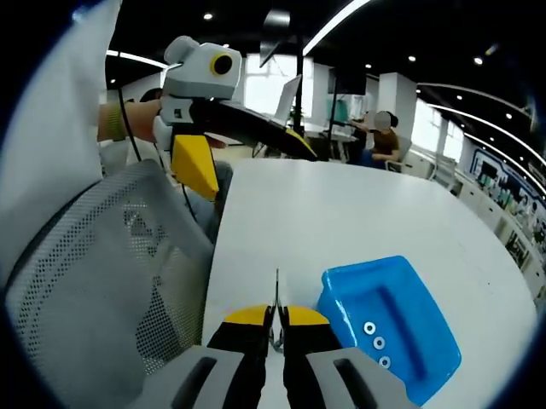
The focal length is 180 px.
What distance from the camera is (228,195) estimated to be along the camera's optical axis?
1.266 ft

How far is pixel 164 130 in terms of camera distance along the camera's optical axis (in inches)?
3.87

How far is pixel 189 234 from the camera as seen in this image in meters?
0.22

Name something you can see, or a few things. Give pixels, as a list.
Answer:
- tweezers (277, 292)
- blue container (341, 294)

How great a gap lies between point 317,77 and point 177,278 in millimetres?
4795

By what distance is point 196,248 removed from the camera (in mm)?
226

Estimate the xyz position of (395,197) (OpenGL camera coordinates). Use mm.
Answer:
(377, 67, -475)

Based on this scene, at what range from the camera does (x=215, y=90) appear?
0.479 feet

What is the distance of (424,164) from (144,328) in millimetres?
3436

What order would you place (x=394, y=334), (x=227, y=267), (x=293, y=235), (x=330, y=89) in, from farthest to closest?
1. (x=330, y=89)
2. (x=293, y=235)
3. (x=227, y=267)
4. (x=394, y=334)

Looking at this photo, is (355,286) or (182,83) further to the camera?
(355,286)

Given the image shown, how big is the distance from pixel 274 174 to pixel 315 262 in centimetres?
34.3

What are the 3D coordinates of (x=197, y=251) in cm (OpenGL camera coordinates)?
(-10.6, -4.5, -22.6)

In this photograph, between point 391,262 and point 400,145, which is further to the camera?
point 400,145

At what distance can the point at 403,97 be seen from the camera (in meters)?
2.37

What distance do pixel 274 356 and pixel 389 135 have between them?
2230 millimetres

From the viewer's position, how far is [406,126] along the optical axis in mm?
2775

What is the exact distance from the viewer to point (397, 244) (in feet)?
0.94
